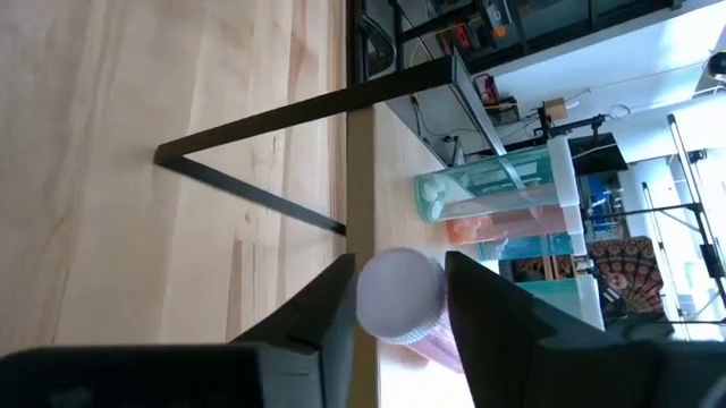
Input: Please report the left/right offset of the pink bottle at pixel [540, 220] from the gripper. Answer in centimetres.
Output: right 6.8
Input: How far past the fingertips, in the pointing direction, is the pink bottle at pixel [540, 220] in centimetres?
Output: 6.1
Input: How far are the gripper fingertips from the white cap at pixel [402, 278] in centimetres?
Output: 1.2
